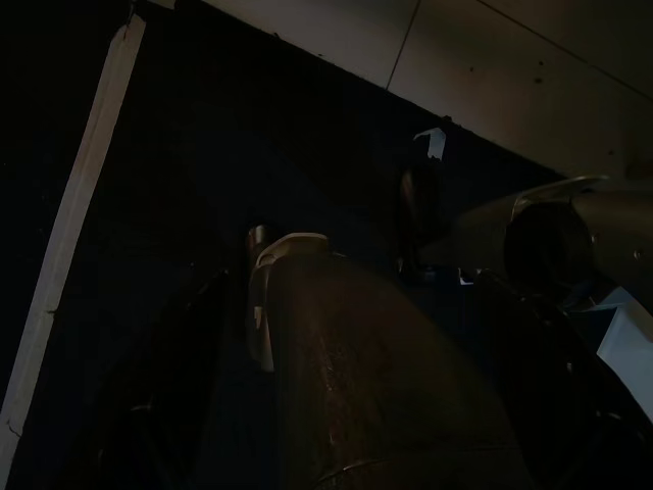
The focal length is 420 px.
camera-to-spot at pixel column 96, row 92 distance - 0.550 metres.
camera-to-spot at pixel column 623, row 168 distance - 0.731 metres.
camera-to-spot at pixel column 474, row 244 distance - 0.451 metres.
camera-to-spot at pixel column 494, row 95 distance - 0.661 metres.
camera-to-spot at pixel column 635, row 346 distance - 0.811 metres.
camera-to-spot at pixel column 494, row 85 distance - 0.658 metres.
